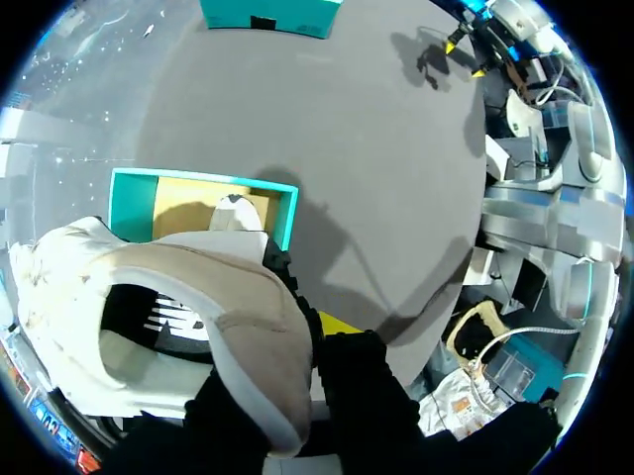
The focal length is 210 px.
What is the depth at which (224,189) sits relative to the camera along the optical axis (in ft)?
1.22

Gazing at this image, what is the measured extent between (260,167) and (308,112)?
6.03 inches

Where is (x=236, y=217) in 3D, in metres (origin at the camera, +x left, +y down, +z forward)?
(0.119, -0.032, 0.323)

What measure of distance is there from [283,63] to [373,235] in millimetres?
440

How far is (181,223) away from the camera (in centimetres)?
36.7

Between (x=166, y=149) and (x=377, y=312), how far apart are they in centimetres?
63.1

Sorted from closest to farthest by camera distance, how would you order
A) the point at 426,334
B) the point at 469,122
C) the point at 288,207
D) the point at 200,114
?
the point at 288,207 → the point at 200,114 → the point at 469,122 → the point at 426,334

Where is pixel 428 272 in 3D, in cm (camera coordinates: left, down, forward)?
(-33.1, 10.0, 51.6)

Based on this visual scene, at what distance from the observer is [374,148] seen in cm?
41.8

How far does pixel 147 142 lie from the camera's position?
31.5 centimetres

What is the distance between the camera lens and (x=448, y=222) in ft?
1.63

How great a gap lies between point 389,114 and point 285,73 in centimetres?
25.4

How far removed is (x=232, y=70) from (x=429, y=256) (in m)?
0.67

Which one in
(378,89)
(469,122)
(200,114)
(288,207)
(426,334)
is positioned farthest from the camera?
(426,334)

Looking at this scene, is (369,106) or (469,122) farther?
(469,122)

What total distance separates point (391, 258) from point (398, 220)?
0.311 ft

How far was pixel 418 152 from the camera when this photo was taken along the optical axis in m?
0.44

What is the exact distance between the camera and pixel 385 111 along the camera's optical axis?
15.87 inches

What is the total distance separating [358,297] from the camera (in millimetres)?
485

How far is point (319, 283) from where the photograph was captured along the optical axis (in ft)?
1.50

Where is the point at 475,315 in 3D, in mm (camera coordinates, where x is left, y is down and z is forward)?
(-1445, 683, 1305)

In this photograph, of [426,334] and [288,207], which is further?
[426,334]

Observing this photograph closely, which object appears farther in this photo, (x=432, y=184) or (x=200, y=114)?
(x=432, y=184)
